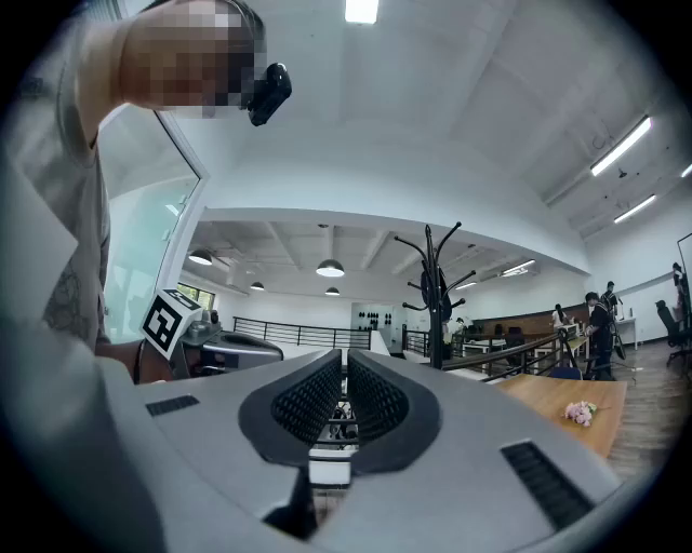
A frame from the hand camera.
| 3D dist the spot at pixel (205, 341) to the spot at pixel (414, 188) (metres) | 1.80 |
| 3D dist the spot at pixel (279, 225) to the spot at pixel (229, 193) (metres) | 2.65 |
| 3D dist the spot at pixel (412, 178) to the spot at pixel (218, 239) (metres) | 4.82 |
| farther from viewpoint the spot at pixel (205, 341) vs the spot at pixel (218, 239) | spot at pixel (218, 239) |
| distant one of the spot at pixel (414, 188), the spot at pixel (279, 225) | spot at pixel (279, 225) |
